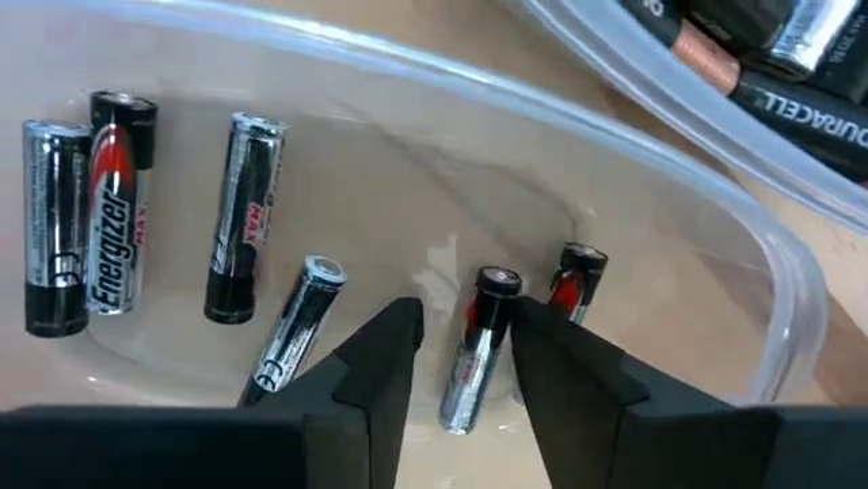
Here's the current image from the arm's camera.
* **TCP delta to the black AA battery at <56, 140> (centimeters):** left: 8, then up: 5, then back: 1
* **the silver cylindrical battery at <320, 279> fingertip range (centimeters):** 4
